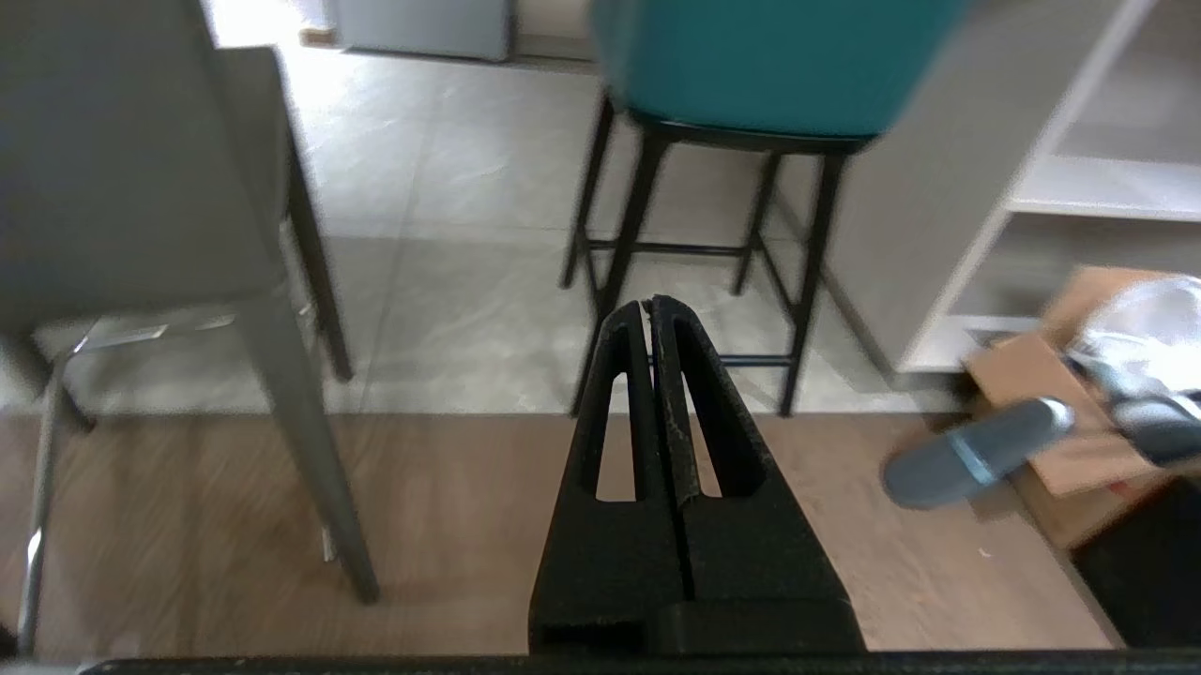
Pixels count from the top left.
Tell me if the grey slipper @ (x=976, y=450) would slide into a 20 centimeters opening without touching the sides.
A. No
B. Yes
B.
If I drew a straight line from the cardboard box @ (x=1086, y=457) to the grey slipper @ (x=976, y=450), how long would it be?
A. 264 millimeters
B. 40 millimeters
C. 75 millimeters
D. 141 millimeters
D.
